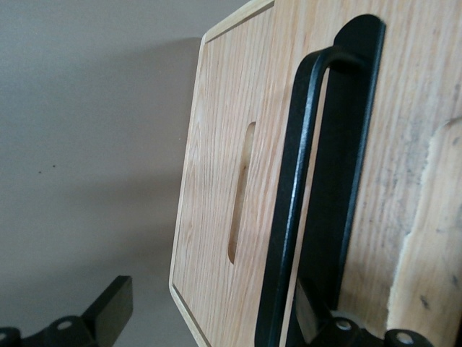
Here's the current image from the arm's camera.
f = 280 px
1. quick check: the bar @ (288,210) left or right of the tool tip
Right.
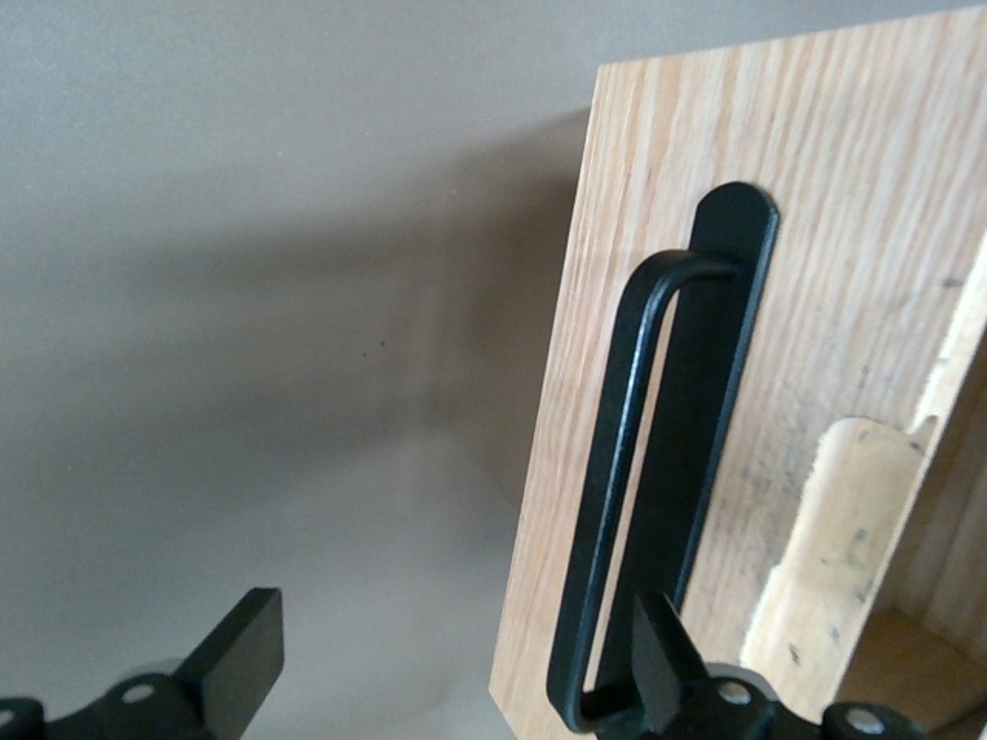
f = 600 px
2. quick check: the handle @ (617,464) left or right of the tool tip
Right.
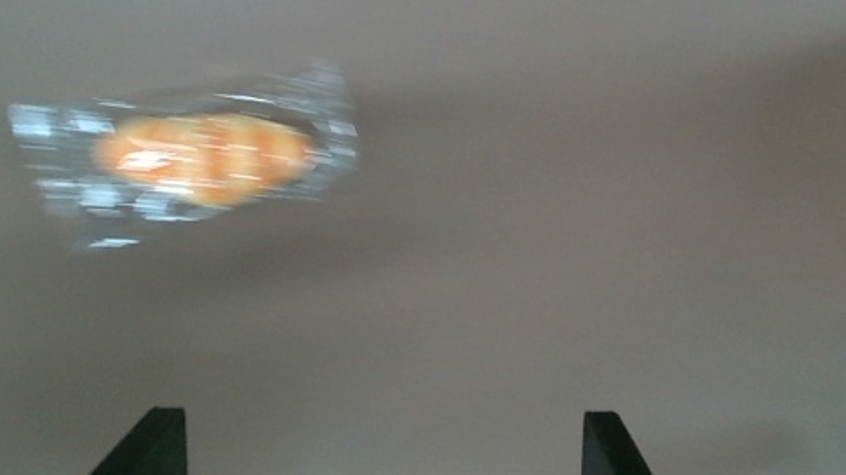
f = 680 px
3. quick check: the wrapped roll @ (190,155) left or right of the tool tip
Left.
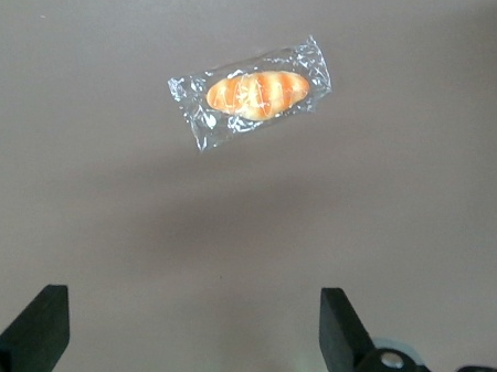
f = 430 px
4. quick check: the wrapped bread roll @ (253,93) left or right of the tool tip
Right.
